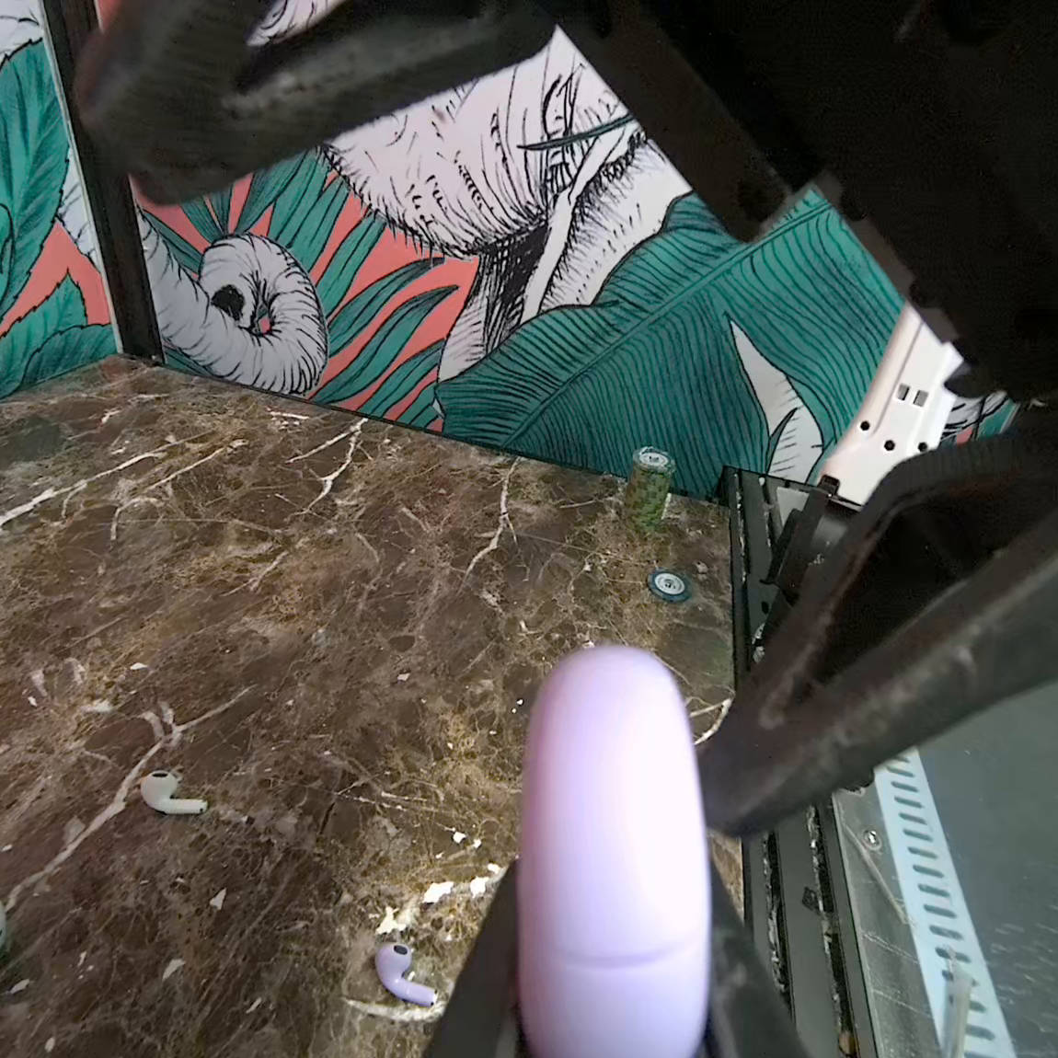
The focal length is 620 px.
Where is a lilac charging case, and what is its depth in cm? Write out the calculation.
Location: (616, 860)
Endpoints: (518, 875), (708, 875)
Span in pixels = 708 - 518 = 190 px
Real span ≈ 2.0 cm
Distance = focal length · real span / span in pixels = 620 · 2.0 / 190 = 6.5 cm
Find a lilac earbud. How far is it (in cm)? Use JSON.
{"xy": [396, 956], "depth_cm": 28.3}
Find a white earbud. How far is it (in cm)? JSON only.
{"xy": [162, 784], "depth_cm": 31.7}
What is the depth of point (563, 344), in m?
0.70
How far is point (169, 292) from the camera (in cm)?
74.3
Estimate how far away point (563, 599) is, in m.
0.51
